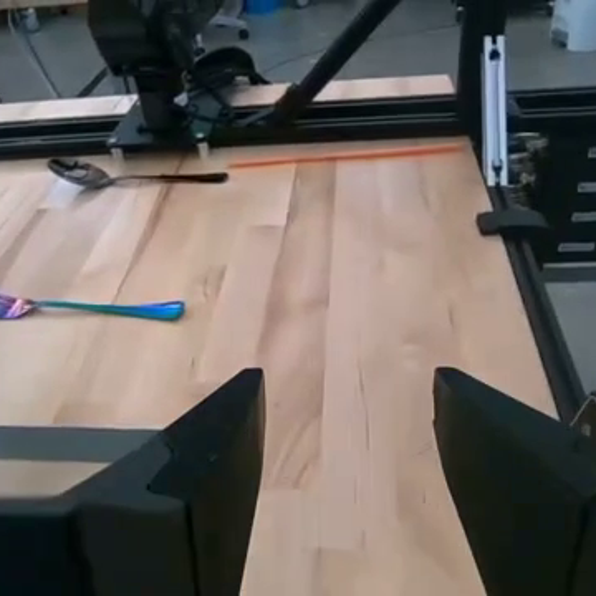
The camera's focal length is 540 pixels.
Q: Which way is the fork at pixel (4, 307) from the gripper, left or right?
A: Going by the photo, left.
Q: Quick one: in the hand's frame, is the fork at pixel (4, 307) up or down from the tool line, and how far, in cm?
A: You'd move 10.3 cm down.
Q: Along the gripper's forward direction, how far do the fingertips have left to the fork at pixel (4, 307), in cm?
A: About 33.0 cm, forward only.
